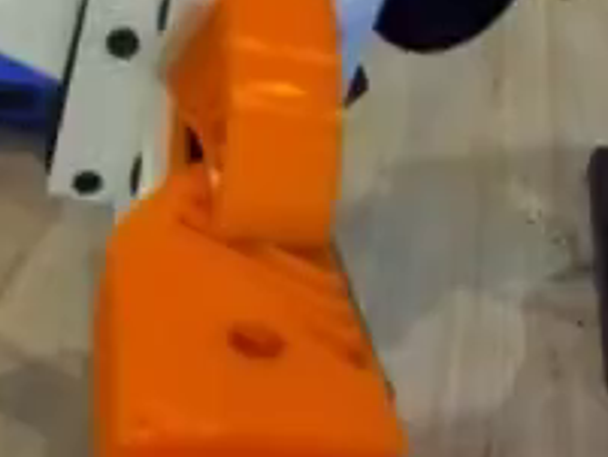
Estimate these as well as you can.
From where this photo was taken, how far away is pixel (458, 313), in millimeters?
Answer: 484 mm
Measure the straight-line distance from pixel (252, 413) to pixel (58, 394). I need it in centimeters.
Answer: 27.3 cm
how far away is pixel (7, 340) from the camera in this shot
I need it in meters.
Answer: 0.422 m
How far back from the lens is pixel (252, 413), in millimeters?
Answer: 143 mm
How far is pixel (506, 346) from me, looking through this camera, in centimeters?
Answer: 47.1 cm
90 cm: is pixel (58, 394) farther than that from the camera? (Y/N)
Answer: N
